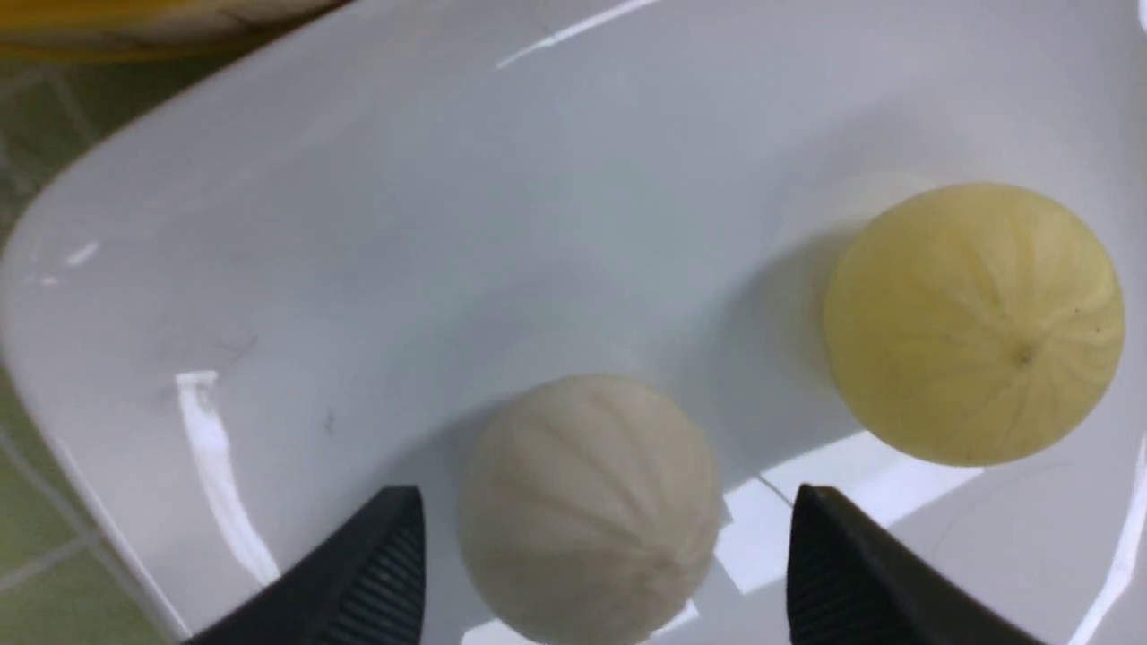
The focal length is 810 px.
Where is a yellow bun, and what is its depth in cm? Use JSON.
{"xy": [973, 323], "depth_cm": 14.5}
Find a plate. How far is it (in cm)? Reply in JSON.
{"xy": [358, 223], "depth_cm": 15.4}
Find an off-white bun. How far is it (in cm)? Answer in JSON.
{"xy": [588, 511], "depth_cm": 13.8}
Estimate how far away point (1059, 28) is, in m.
0.17
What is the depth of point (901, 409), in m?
0.16
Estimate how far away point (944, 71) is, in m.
0.17
